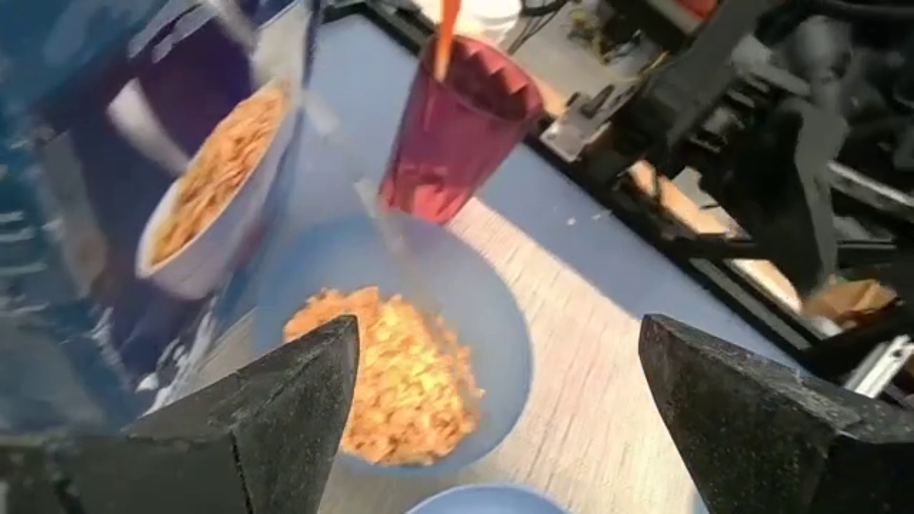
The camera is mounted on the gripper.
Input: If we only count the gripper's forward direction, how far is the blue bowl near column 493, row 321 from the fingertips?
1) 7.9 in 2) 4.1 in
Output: 1
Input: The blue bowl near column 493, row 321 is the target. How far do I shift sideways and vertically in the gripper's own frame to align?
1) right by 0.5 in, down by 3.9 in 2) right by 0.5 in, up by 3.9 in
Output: 1
